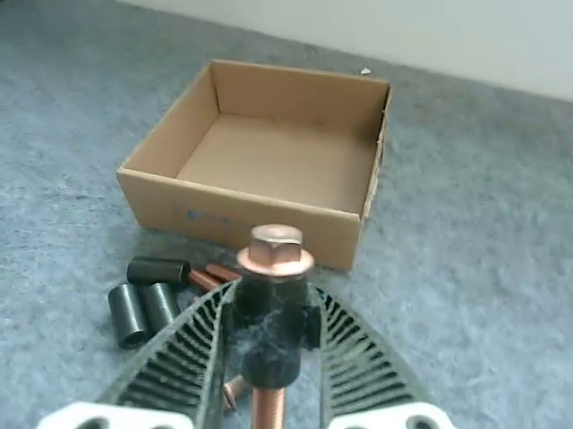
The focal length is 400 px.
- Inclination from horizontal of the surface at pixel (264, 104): 89°
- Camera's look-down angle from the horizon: 49°
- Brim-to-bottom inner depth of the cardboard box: 2.0 inches
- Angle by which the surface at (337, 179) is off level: 1°
